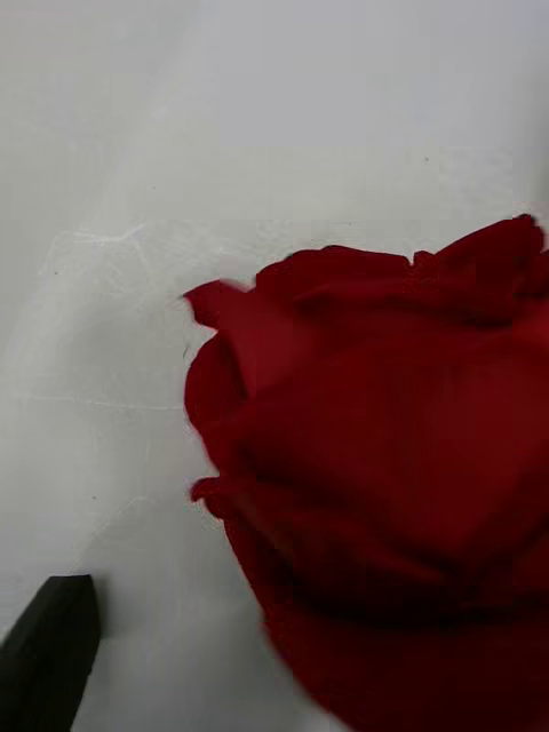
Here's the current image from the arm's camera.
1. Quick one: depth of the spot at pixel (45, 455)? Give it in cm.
~10.4 cm
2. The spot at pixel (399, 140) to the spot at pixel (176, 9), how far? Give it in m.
~0.066 m
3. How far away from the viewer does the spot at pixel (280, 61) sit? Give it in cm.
~11.5 cm
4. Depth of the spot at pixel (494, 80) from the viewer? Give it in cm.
~12.1 cm
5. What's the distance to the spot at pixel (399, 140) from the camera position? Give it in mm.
~117 mm
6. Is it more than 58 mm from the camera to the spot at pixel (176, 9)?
Yep
